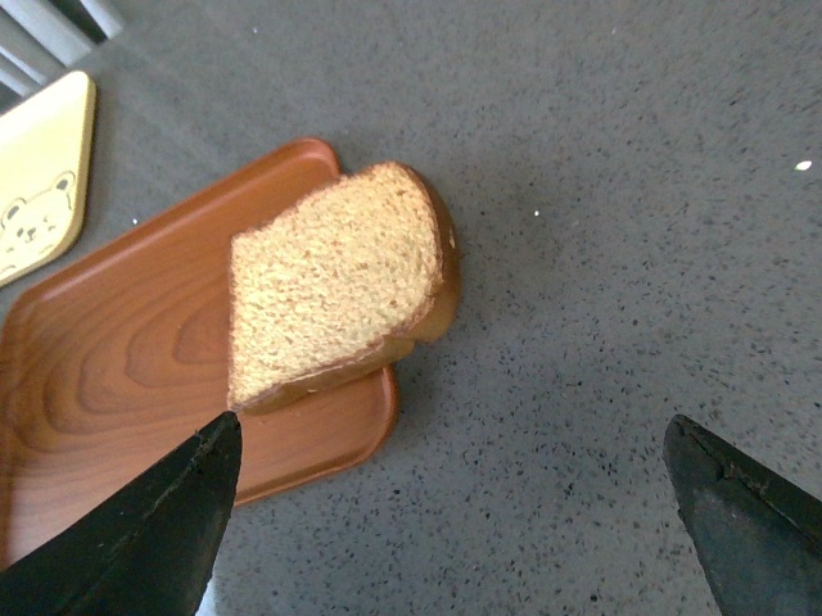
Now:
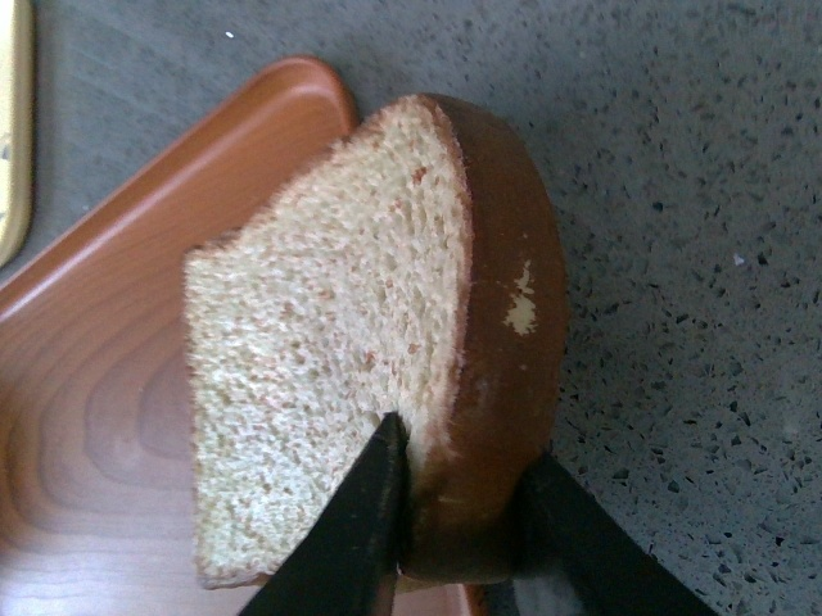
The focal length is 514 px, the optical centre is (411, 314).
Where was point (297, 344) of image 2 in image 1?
[314, 268]
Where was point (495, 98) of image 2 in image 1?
[413, 166]
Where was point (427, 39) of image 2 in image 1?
[380, 136]
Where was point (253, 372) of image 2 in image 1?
[281, 288]
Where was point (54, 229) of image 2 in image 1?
[103, 235]
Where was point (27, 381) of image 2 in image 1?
[71, 337]
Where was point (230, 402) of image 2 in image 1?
[262, 307]
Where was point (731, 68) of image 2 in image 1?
[513, 159]
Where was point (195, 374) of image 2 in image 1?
[237, 298]
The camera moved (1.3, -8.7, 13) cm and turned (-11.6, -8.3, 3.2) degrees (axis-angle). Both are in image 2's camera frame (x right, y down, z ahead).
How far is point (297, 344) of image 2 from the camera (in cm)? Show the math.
Same point in image 1: (314, 268)
Lens distortion: small
With the camera's turn undone = (314, 268) rotated by (11.6, 8.3, -3.2) degrees = (382, 165)
Disparity in y = 165 - 344 = -179 px
Pixels from centre = 165 - 314 = -149 px
Depth = (focal length · move down - pixels from centre · move ahead) / disparity = (514 · (-8.7) - (-149) · 13) / (-179) = (-4471.8 - (-1937)) / (-179) = -2534.8 / (-179) = 14.2 cm
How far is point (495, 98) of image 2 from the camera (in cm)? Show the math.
Same point in image 1: (413, 166)
Lens distortion: small
With the camera's turn undone = (413, 166) rotated by (11.6, 8.3, -3.2) degrees = (479, 40)
Disparity in y = 40 - 98 = -58 px
Pixels from centre = 40 - 314 = -274 px
Depth = (focal length · move down - pixels from centre · move ahead) / disparity = (514 · (-8.7) - (-274) · 13) / (-58) = (-4471.8 - (-3562)) / (-58) = -909.8 / (-58) = 15.7 cm
